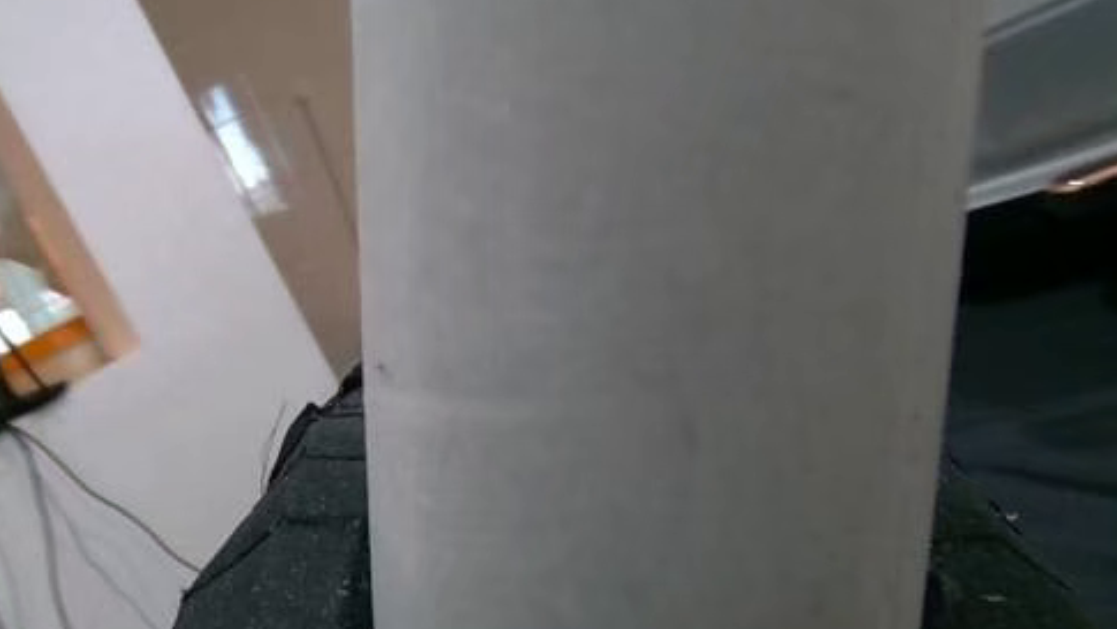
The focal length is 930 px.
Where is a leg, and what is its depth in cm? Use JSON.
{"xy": [671, 296], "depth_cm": 5.2}
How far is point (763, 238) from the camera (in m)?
0.052
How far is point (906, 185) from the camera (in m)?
0.055
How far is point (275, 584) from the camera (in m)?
0.065
